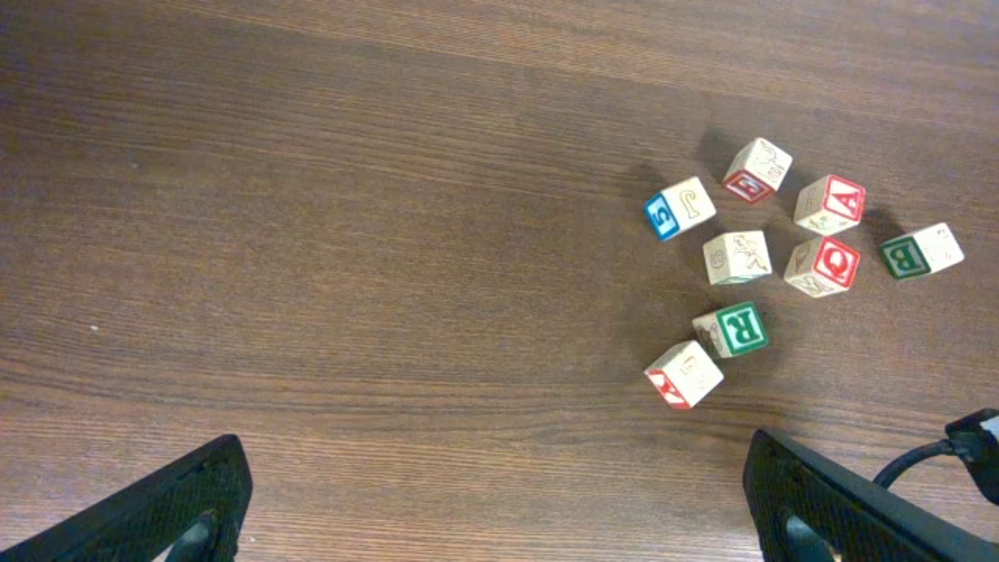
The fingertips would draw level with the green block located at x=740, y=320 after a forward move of 21.5 cm.
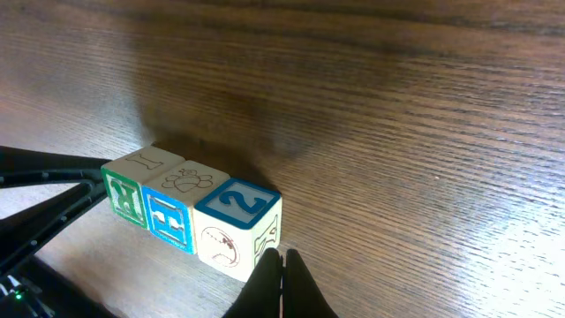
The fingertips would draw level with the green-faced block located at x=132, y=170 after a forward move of 5.3 cm.
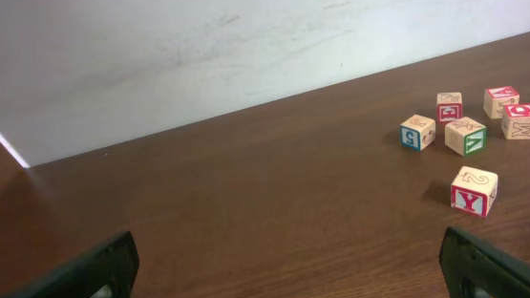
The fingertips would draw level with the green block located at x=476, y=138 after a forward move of 24.0 cm.
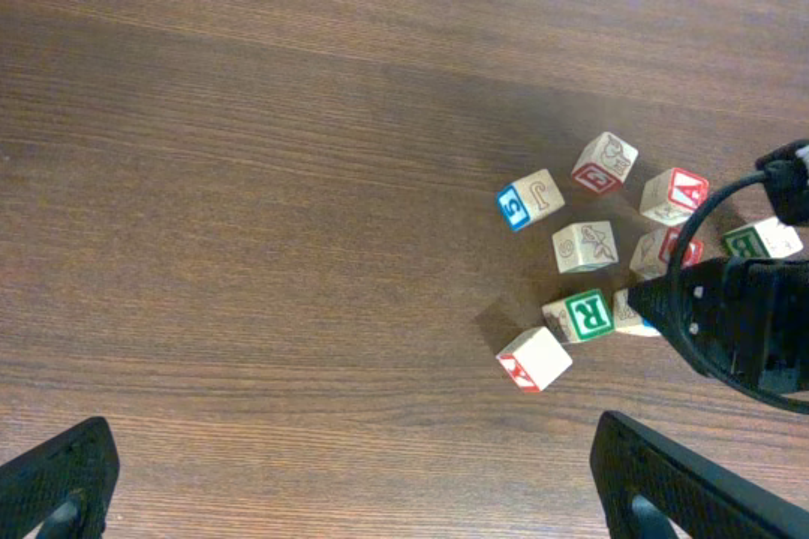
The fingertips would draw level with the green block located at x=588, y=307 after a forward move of 21.5 cm.
